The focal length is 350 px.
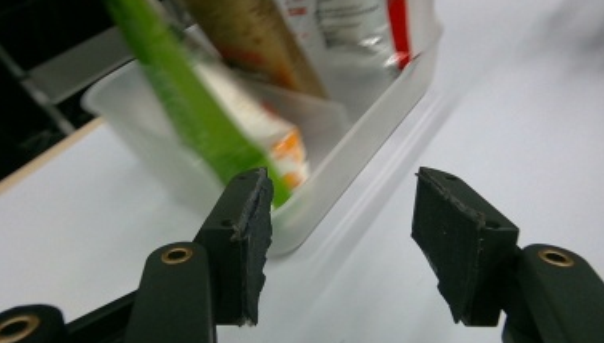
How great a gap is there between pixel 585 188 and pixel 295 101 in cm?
18.6

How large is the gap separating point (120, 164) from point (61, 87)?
1432mm

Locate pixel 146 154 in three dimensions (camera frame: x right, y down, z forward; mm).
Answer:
(-91, -10, 206)

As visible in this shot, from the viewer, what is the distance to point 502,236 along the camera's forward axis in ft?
0.228

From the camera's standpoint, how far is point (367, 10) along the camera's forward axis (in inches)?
8.57

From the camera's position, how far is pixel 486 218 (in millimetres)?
72

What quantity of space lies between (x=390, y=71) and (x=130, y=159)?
0.773 feet

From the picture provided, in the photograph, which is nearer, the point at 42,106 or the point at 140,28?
the point at 140,28

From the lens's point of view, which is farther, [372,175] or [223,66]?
[372,175]

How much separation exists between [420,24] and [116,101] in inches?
8.36

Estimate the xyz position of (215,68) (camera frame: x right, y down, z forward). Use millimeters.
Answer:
(-49, -58, 198)

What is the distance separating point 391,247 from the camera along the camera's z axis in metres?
0.206

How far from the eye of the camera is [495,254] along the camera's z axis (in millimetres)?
71

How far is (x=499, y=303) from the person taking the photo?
0.243ft

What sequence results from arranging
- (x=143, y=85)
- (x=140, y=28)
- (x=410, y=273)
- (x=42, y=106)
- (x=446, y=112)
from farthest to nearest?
(x=42, y=106)
(x=446, y=112)
(x=143, y=85)
(x=410, y=273)
(x=140, y=28)

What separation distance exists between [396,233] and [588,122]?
0.168m

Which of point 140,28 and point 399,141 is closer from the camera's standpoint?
point 140,28

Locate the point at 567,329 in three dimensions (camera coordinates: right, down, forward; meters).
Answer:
(0.039, 0.023, 0.050)

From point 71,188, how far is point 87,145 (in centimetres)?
6.0

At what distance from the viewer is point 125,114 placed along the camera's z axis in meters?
0.233

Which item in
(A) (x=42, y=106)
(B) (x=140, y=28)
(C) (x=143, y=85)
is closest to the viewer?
(B) (x=140, y=28)

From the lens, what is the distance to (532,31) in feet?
1.086

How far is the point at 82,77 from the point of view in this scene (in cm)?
148.4
